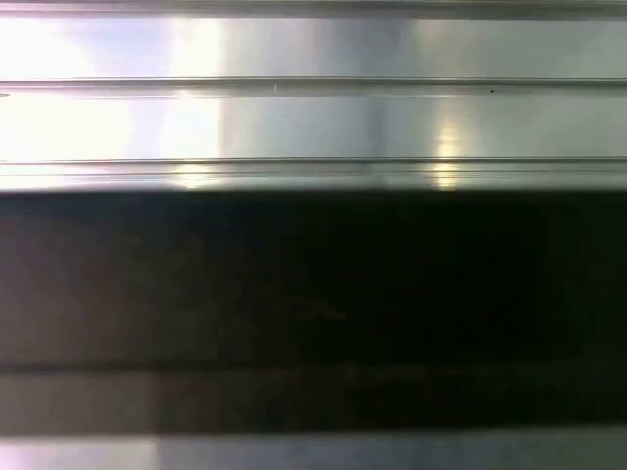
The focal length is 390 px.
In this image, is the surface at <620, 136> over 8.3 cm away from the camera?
yes
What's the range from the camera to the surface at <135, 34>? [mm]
185 mm
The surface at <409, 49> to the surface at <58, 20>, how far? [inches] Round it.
7 in
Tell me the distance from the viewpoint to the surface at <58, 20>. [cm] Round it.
18 cm
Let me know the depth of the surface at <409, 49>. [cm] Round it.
19 cm
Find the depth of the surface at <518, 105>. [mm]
191 mm
